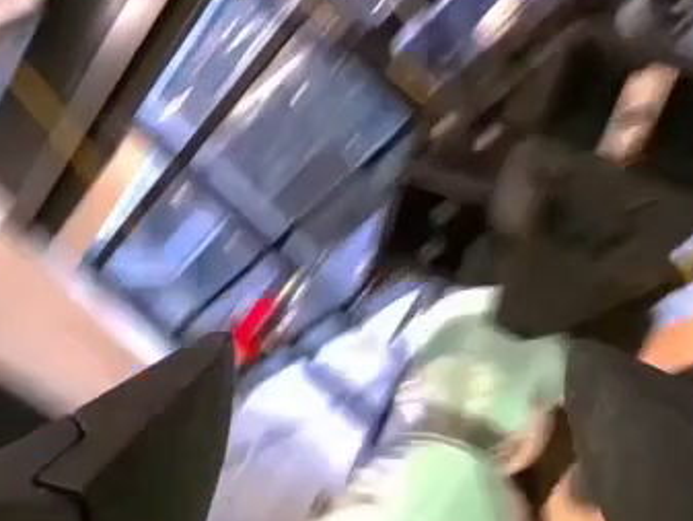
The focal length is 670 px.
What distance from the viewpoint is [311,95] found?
12.076 feet

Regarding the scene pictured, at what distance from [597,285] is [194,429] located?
0.156m

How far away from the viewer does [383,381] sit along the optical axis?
3.590 meters

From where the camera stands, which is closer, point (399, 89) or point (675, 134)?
point (675, 134)

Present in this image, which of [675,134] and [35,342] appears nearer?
[675,134]

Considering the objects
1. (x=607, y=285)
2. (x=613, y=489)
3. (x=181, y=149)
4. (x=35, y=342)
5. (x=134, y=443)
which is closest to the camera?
(x=134, y=443)

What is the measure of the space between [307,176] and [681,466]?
3.959 m

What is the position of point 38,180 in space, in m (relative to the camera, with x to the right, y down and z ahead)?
(-2.090, -0.545, 4.450)

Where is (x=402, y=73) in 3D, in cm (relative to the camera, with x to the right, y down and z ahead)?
(28.6, -97.0, 343.3)

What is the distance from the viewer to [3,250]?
467.3 centimetres

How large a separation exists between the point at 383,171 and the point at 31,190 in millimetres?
2480

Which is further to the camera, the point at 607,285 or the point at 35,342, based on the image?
the point at 35,342

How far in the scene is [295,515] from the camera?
3.292 metres

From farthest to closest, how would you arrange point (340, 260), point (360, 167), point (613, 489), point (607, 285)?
point (360, 167)
point (340, 260)
point (607, 285)
point (613, 489)

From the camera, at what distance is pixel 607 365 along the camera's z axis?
9.5 centimetres

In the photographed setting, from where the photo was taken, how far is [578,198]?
0.693ft

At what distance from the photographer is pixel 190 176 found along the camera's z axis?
13.989 feet

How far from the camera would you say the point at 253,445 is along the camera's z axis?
4.497 m

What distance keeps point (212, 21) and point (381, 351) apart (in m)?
2.082

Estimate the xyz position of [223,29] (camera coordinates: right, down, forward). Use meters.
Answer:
(-0.679, -1.267, 3.620)

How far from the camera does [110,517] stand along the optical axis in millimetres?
63

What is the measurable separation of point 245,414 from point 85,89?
8.556 ft

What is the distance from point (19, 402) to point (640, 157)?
5.276 meters
